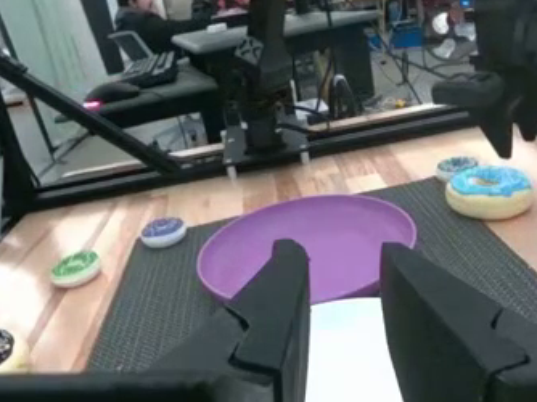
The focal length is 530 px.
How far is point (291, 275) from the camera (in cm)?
8.8
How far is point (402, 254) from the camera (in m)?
0.098
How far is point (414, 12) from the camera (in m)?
3.696
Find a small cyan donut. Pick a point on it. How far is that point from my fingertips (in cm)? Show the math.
Where the fingertips would meet: pixel (345, 266), depth ≈ 10.9 cm
Small cyan donut: pixel (487, 190), depth ≈ 50.7 cm
Forward = object depth - fingertip depth = 50.7 - 10.9 = 39.8 cm
Right of the fingertips ≈ 17.7 cm
Down from the fingertips ≈ -0.6 cm
Total distance = √(forward² + right² + down²) = √(39.8² + 17.7² + (-0.6)²) = 43.6 cm
